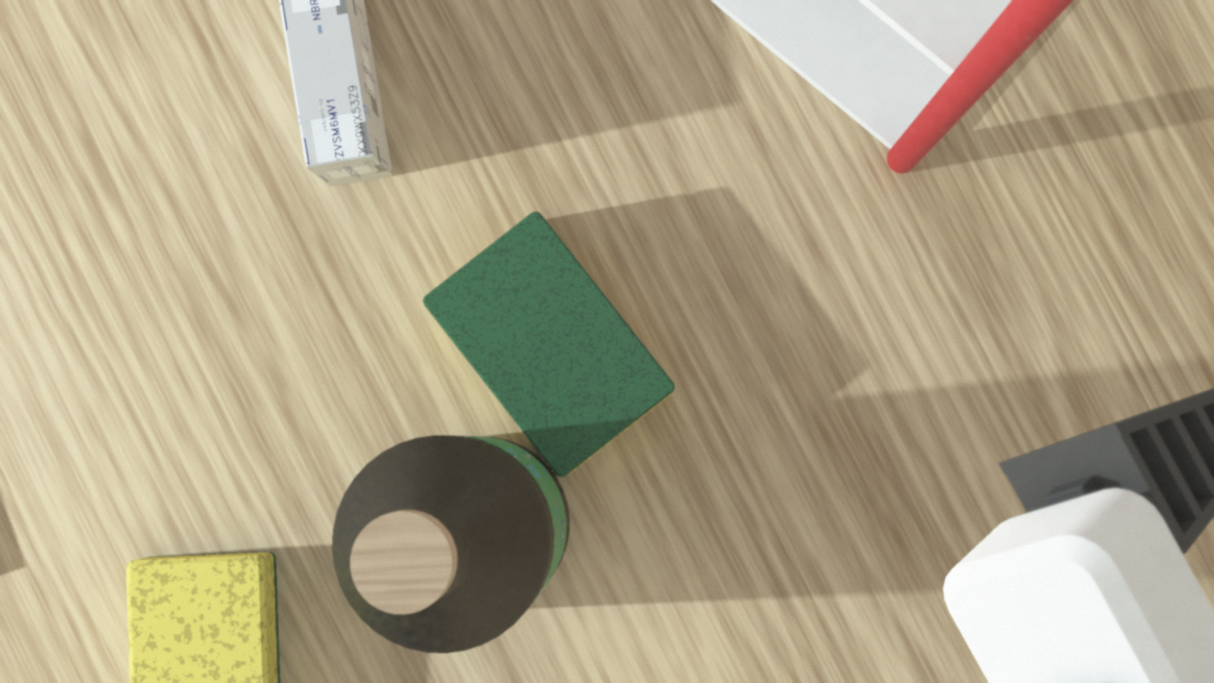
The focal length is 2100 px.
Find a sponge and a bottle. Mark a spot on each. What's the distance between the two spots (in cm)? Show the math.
Sponge: at (549, 344), depth ≈ 88.3 cm
Bottle: at (448, 540), depth ≈ 62.0 cm
Gap across the image ≈ 6.2 cm
Depth gap = 88.3 - 62.0 = 26.3 cm
Total distance = sqrt(gap across the image^2 + depth gap^2) = sqrt(6.2^2 + 26.3^2) = 27.0 cm
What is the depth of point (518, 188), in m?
0.922
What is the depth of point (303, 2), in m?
0.860
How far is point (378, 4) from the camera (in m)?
0.928
